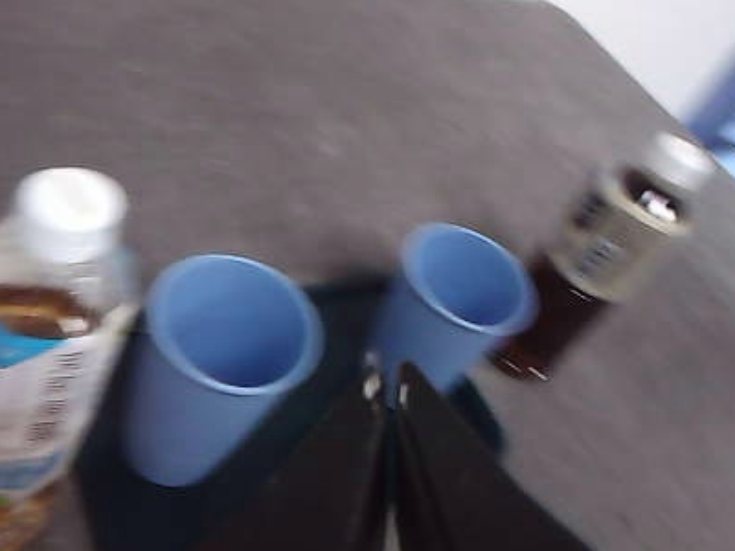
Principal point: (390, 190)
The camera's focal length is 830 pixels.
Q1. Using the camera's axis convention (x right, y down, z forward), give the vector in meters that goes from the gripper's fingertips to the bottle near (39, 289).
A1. [-0.121, 0.004, 0.164]

